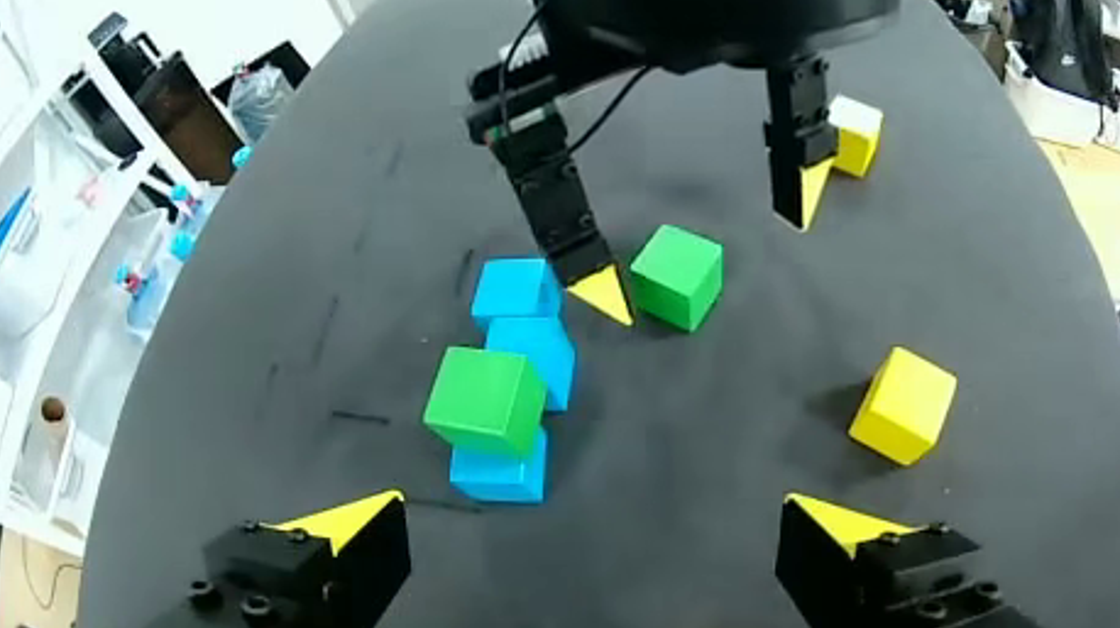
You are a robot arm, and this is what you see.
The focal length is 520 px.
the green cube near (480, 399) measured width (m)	0.039
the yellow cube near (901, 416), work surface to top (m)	0.031
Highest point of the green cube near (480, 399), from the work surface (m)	0.059
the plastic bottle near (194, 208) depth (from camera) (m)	1.058
